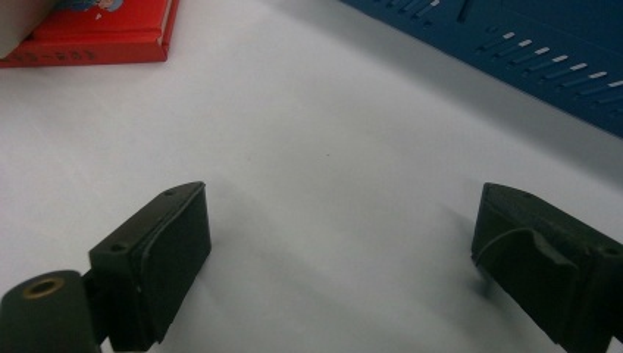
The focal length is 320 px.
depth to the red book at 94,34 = 132 millimeters
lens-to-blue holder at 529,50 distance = 118 millimeters
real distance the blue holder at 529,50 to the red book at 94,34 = 172 millimeters
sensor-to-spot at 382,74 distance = 135 millimeters
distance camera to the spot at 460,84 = 132 millimeters
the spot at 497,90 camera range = 130 millimeters
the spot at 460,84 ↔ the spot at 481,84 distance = 9 millimeters
